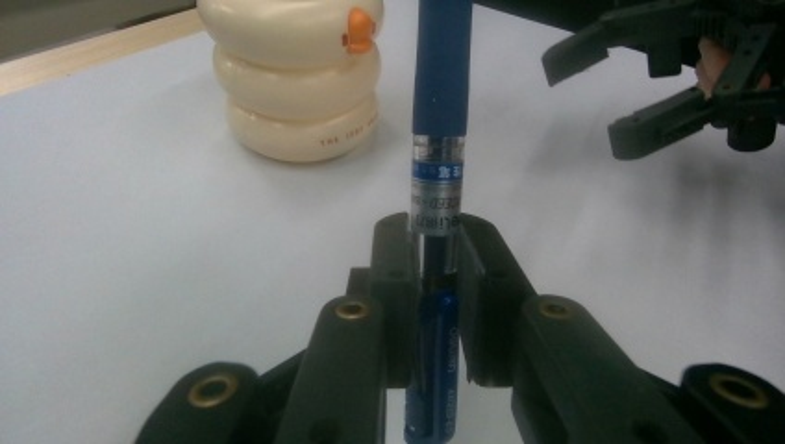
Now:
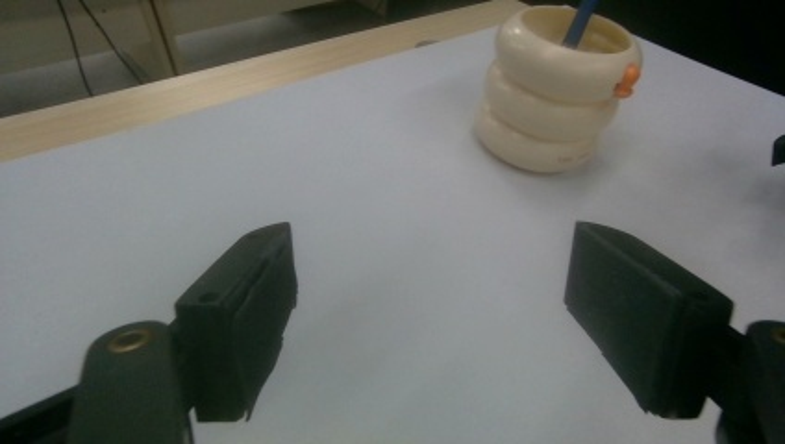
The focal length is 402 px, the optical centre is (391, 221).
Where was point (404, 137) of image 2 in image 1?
[140, 152]
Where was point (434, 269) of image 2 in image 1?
[144, 325]
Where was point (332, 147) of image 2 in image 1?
[26, 183]
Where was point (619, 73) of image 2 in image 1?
[343, 21]
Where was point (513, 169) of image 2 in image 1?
[282, 164]
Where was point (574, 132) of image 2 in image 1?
[325, 106]
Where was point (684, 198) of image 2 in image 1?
[483, 159]
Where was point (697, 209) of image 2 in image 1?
[497, 168]
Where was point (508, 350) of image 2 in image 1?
hidden
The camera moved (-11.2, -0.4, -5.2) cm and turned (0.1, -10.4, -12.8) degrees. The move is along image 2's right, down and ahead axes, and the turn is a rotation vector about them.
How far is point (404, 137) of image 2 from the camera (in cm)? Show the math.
Same point in image 1: (140, 152)
Lens distortion: small
Without the rotation = (140, 152) rotated by (-0.1, 10.4, 12.8) degrees = (250, 117)
Disparity in x = 250 - 404 = -154 px
Pixels from centre = 250 - 391 = -141 px
Depth = (focal length × move right - pixels from centre × move ahead) / disparity = (402 × (-11.2) - (-141) × (-5.2)) / (-154) = (-4502.4 - 733.2) / (-154) = -5235.6 / (-154) = 34.0 cm
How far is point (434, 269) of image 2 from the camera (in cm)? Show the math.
Same point in image 1: (144, 325)
Lens distortion: small
Without the rotation = (144, 325) rotated by (-0.1, 10.4, 12.8) degrees = (220, 272)
Disparity in x = 220 - 434 = -214 px
Pixels from centre = 220 - 391 = -171 px
Depth = (focal length × move right - pixels from centre × move ahead) / disparity = (402 × (-11.2) - (-171) × (-5.2)) / (-214) = (-4502.4 - 889.2) / (-214) = -5391.6 / (-214) = 25.2 cm
